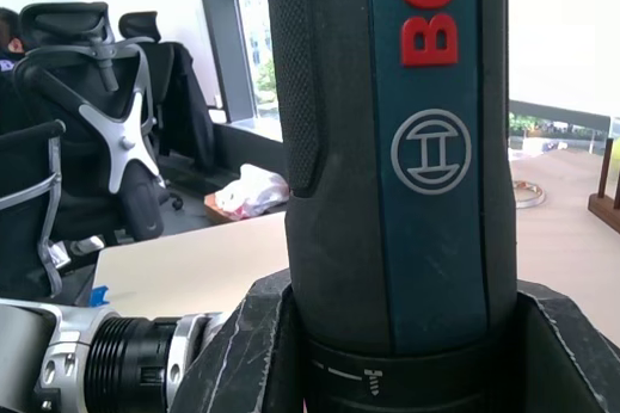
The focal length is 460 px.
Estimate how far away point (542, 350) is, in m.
0.07
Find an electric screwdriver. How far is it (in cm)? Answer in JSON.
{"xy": [391, 35], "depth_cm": 6.1}
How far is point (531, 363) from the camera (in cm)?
7.4
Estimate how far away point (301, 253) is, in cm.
7.2
